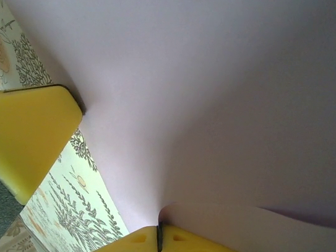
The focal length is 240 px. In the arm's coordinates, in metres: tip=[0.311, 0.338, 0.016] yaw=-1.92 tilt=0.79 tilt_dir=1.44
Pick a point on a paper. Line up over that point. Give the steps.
Paper: pixel (216, 102)
Spot straight below the gripper: (165, 231)
Offset right in the image: about 0.016 m
Offset up in the image: about 0.059 m
Image right, in the arm's axes = (cos(yaw), sin(yaw)) = (cos(-1.92), sin(-1.92)) = (-0.342, -0.940)
Image up, in the arm's axes = (-sin(yaw), cos(yaw)) = (0.940, -0.342)
Move = offset right * image right + offset up * image up = 0.016 * (-0.342, -0.940) + 0.059 * (0.940, -0.342) = (0.050, -0.035) m
New position = tip + move = (0.311, 0.338) + (0.050, -0.035) = (0.361, 0.303) m
Distance to move = sqrt(0.050^2 + (-0.035)^2) = 0.061 m
Lined up to begin with (within 0.02 m)? 0.061 >= 0.02, so no
